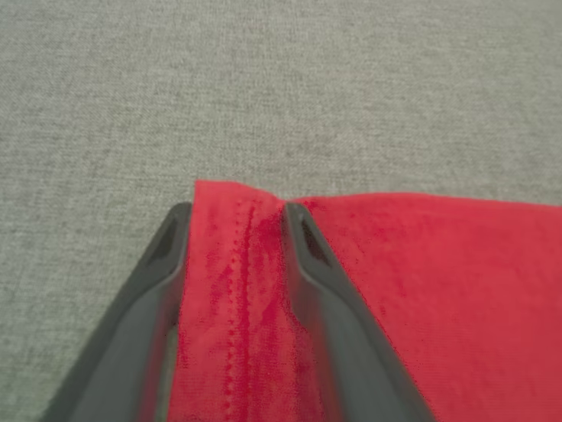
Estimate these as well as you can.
Question: Please tell me the depth of the point at <402, 157> as seen from the camera. In inches, please.
Answer: 4.9in

Question: Please tell me the depth of the point at <447, 359> as seen from the camera. In inches, please.
Answer: 3.7in

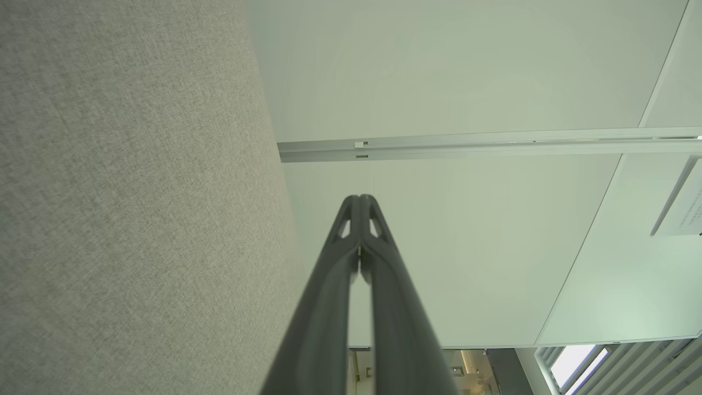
Question: Please tell me the depth of the point at <176, 139> as seen from the camera. In inches, please.
Answer: 7.4in

Question: Please tell me the depth of the point at <547, 49> as seen from the camera. In inches, please.
Answer: 21.0in

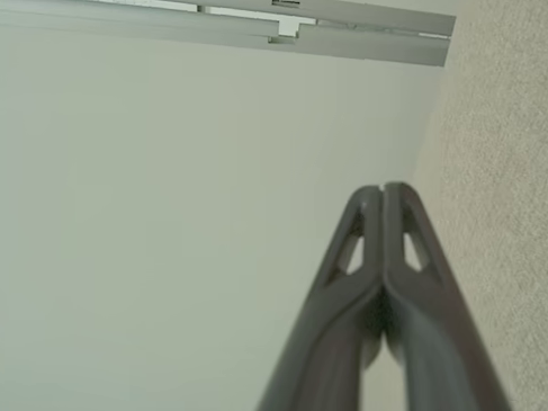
Question: Please tell me the depth of the point at <57, 368> as seen from the camera. In inches, please.
Answer: 38.1in

Question: Please tell me the depth of the point at <347, 45> as seen from the camera. In inches, please.
Answer: 24.2in

